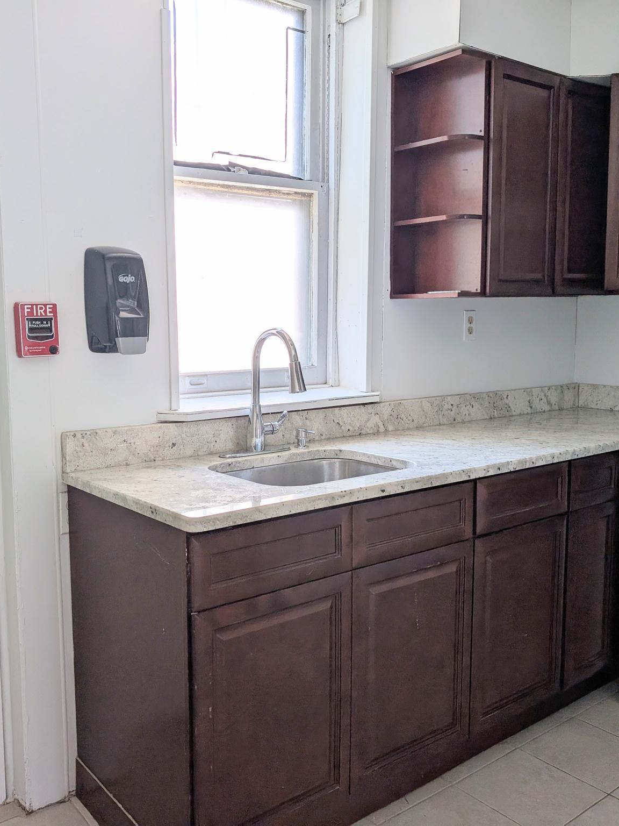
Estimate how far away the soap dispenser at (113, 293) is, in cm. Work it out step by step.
Endpoints: (113, 246), (119, 353)
True size ≈ 28.3 cm
Size in the image = √((119 - 113)² + (353 - 246)²) = 107 px
Focal length ≈ 760 px
Depth = focal length · true size / size in the image = 760 · 28.3 / 107 = 201.0 cm
